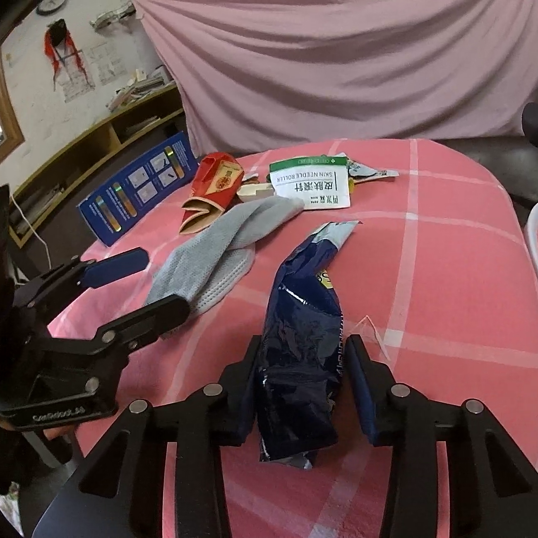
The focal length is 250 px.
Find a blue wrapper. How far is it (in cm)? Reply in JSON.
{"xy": [299, 361], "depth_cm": 9.0}
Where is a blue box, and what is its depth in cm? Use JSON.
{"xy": [168, 166], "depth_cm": 29.4}
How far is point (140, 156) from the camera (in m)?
0.256
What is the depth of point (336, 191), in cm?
20.7
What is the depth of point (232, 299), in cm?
14.8
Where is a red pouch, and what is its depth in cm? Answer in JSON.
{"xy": [219, 176], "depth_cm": 24.2}
